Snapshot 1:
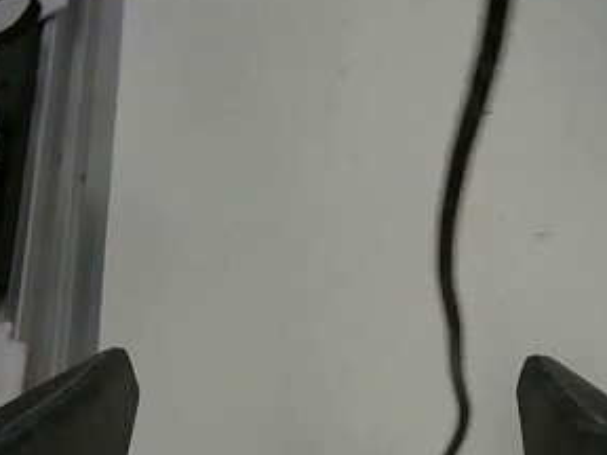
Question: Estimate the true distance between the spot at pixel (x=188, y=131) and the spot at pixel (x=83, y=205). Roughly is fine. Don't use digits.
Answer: Seven centimetres.

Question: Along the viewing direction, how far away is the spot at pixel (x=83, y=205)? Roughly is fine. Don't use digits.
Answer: Forty-six centimetres.

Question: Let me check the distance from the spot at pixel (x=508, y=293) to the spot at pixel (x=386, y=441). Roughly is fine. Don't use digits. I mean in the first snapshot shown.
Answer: Seven centimetres.

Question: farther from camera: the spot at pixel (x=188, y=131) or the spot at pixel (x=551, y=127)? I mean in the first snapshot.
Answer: The spot at pixel (x=188, y=131).

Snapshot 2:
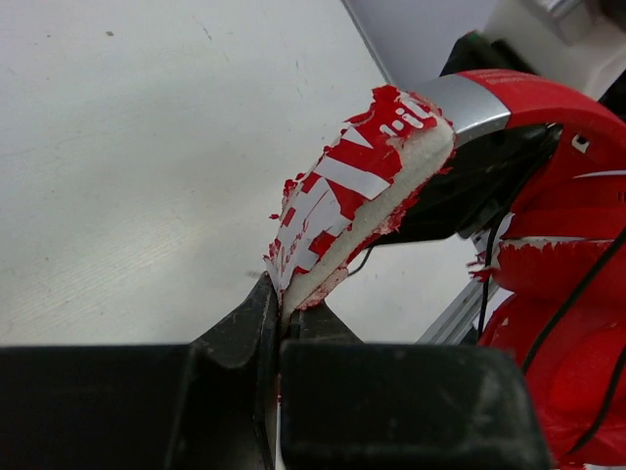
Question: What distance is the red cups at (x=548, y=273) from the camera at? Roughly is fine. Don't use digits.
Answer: Fifteen centimetres.

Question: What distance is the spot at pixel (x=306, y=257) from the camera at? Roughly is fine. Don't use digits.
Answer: Nine centimetres.

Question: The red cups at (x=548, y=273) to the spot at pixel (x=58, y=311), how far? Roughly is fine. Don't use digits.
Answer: Thirty-three centimetres.

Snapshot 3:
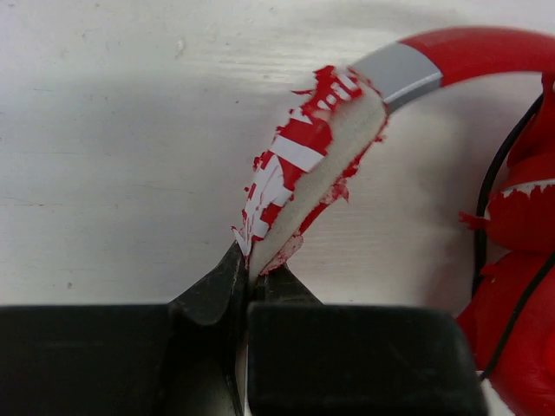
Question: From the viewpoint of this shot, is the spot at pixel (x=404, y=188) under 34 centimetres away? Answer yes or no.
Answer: Yes.

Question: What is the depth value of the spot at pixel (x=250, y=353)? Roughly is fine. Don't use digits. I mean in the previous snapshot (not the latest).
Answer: Seven centimetres.

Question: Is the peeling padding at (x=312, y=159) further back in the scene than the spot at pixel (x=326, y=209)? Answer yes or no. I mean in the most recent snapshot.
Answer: No.

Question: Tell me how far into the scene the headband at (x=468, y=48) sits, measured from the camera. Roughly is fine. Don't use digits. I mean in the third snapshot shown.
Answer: Nine centimetres.

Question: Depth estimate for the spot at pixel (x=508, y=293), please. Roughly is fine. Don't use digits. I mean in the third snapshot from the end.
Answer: Thirty centimetres.

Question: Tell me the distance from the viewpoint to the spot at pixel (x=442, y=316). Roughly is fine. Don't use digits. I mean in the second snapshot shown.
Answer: Fifty-five centimetres.

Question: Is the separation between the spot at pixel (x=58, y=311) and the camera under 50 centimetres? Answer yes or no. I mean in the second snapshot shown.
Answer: Yes.

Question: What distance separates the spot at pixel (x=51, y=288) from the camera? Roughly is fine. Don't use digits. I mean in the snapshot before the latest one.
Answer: Thirty-one centimetres.

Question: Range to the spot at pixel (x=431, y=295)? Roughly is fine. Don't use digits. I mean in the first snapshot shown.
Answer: Thirty-two centimetres.

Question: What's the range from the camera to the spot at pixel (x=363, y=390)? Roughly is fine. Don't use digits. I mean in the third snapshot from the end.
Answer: Thirty-one centimetres.

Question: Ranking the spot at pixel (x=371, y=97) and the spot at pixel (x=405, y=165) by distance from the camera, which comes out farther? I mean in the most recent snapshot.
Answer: The spot at pixel (x=405, y=165).

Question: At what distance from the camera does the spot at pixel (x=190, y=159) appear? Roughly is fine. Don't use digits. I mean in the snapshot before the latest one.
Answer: Forty centimetres.

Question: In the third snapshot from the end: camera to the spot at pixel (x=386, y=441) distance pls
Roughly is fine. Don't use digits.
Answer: Twenty-nine centimetres.

